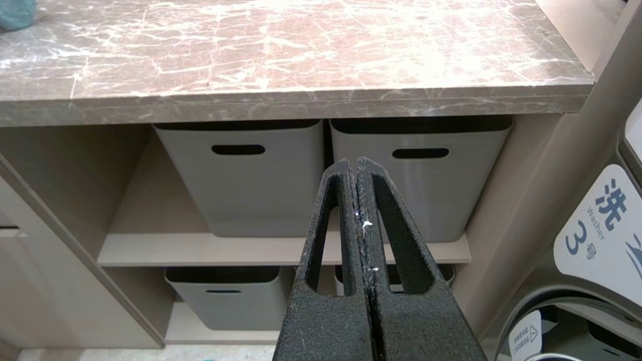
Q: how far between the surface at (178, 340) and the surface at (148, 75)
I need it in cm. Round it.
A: around 87 cm
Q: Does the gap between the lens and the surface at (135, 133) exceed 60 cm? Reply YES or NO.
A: YES
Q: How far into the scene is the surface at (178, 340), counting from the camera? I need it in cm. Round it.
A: around 109 cm
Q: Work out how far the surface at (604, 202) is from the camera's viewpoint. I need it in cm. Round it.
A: around 39 cm
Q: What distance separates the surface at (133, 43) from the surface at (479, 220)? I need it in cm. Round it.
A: around 60 cm
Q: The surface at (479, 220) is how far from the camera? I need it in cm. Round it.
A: around 70 cm
